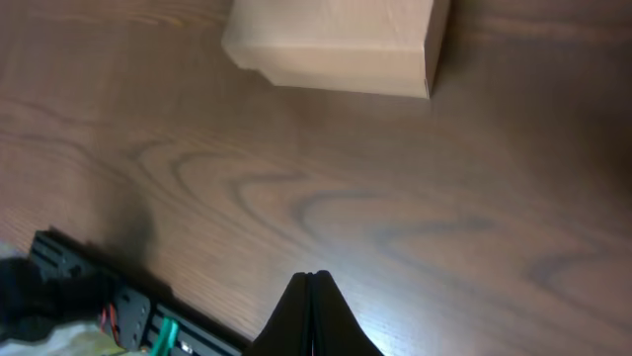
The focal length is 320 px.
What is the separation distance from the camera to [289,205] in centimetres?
37.5

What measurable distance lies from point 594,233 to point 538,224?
39 millimetres

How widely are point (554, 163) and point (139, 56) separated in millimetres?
591

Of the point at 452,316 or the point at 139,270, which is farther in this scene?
the point at 139,270

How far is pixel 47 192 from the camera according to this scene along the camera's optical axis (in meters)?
0.568

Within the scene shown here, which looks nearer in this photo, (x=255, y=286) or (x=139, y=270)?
(x=255, y=286)

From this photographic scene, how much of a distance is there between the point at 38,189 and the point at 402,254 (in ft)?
2.135

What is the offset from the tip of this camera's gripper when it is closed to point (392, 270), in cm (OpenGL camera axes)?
(7.9, -5.8, -22.4)

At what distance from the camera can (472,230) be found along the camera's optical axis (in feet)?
0.974

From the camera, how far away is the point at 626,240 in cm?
25.3

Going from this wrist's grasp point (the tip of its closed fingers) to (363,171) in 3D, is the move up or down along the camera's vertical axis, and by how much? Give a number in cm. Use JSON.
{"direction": "up", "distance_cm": 4.0}

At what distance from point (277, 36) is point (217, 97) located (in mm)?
189

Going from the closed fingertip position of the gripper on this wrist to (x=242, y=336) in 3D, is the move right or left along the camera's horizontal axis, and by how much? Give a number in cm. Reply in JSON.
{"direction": "left", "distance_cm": 8.2}

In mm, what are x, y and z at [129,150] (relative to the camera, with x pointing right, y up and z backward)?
(-287, 41, -500)

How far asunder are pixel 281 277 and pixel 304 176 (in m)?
0.118

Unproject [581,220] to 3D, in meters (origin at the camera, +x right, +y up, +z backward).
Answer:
(0.225, -0.036, -0.266)

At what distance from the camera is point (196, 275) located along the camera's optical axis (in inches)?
16.18

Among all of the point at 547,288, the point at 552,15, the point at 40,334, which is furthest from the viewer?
the point at 40,334

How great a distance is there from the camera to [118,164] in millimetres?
506

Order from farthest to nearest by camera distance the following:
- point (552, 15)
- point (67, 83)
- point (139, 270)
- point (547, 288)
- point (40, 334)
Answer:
point (67, 83), point (139, 270), point (40, 334), point (552, 15), point (547, 288)

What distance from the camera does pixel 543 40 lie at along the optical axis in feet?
0.983

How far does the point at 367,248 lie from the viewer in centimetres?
33.2

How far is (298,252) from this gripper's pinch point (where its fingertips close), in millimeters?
271

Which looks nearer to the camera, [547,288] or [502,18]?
[547,288]

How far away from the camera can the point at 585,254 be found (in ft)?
0.859

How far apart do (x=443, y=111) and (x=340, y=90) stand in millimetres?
116

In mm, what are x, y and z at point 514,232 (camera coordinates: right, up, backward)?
(180, -50, -283)
